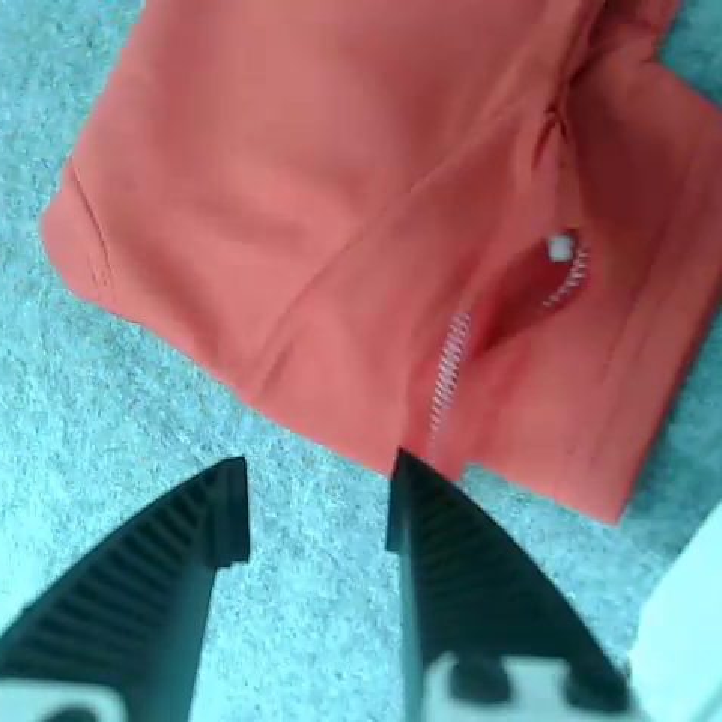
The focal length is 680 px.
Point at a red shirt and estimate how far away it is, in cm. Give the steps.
Location: (381, 197)
Endpoints: (126, 48), (707, 321)
Span in the image = √((707 - 126)² + (321 - 48)²) = 642 px
Actual span ≈ 20.5 cm
Depth = focal length × actual span / span in the image = 680 × 20.5 / 642 = 21.7 cm
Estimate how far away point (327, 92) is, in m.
0.216
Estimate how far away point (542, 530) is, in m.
0.208
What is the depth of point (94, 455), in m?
0.303
